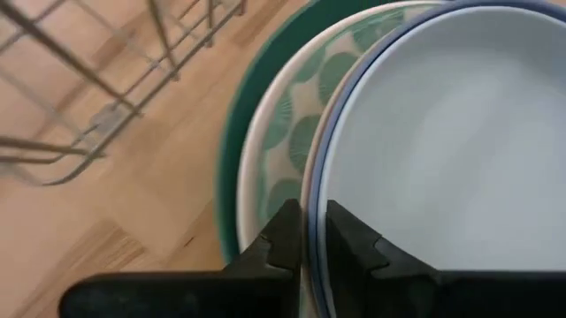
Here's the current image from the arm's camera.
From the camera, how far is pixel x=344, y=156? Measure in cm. ~11.6 cm.
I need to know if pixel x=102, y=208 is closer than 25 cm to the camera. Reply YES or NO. YES.
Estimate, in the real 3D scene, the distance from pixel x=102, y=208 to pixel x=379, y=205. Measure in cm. ~14.7 cm.
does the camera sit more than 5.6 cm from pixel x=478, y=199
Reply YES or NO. YES.
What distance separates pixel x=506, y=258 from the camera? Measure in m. ~0.136 m.
